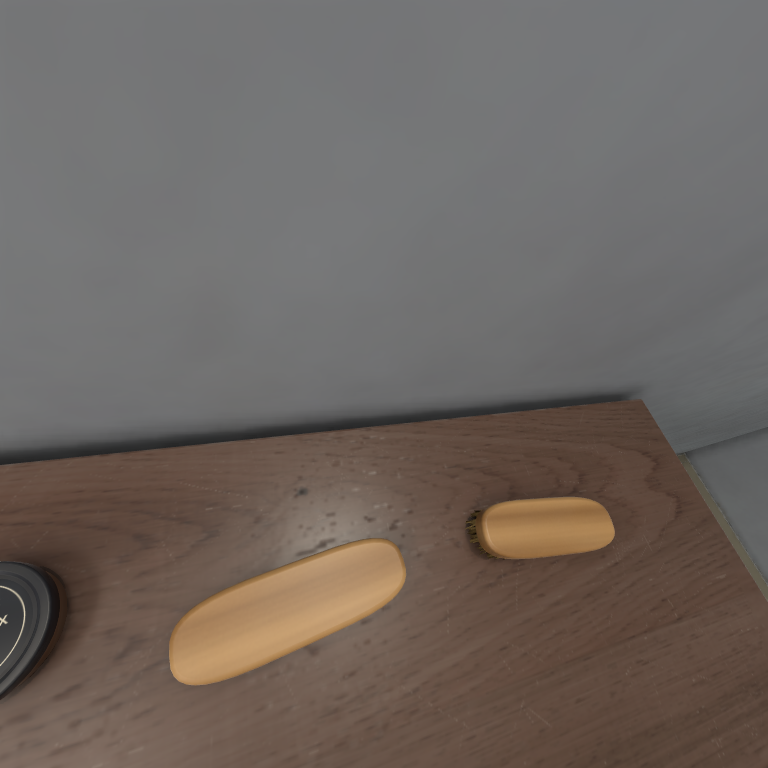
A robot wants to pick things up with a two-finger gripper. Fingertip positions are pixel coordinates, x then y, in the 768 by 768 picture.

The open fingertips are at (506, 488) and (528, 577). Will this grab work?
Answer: Yes

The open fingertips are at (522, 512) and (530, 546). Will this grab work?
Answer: No

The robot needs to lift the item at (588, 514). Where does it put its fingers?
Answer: [[521, 491], [544, 571]]

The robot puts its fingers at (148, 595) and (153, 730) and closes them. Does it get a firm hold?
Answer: No

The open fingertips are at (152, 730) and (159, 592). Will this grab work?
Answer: No

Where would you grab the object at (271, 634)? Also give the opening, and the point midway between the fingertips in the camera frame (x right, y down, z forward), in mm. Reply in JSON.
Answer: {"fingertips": [[290, 546], [311, 656]], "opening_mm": 70, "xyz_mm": [-60, 155, 233]}

